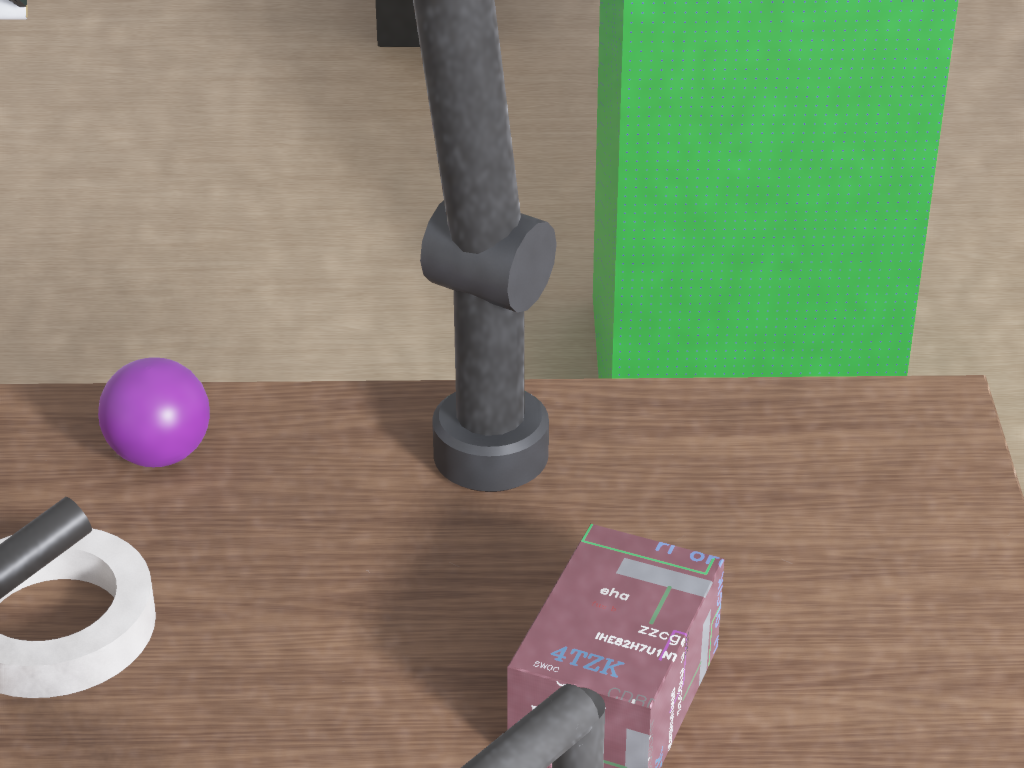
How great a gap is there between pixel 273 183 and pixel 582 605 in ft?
6.69

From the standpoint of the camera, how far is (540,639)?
108.7 centimetres

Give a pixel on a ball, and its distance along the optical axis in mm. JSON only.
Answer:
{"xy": [154, 412], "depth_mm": 1260}

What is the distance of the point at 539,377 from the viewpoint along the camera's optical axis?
8.851ft

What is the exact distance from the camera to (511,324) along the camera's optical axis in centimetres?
122.8

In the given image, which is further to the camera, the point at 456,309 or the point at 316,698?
the point at 456,309

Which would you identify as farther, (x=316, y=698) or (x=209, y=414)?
(x=209, y=414)

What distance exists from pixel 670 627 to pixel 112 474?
390 mm

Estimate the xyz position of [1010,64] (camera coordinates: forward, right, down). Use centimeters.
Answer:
(334.6, 78.3, -50.2)

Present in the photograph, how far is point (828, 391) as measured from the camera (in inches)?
53.64

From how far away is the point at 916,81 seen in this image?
7.070 ft

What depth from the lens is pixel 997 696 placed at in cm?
114.6

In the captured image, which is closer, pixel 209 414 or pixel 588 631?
pixel 588 631

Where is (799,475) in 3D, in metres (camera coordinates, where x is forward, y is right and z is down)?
(1.295, 0.175, 0.056)

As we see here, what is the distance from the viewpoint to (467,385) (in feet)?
4.12

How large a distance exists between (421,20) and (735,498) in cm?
36.6

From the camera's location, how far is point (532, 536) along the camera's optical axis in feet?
4.11

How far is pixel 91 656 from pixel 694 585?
32.5 cm
